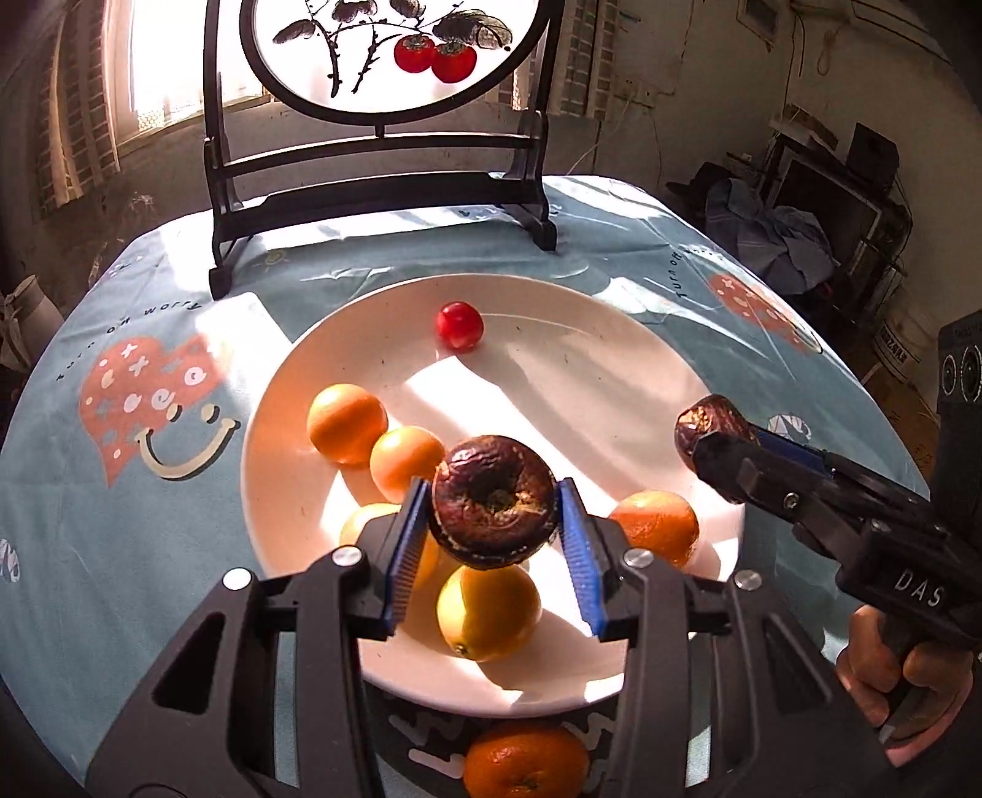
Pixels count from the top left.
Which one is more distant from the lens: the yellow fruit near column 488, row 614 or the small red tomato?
It would be the small red tomato.
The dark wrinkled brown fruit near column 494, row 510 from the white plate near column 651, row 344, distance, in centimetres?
~18.3 cm
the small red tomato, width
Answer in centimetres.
That'd be about 3.3 cm.
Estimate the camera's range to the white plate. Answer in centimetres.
I'd estimate 23.9 cm.
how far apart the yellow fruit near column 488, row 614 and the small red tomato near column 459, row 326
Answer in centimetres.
Best guess: 16.9 cm.
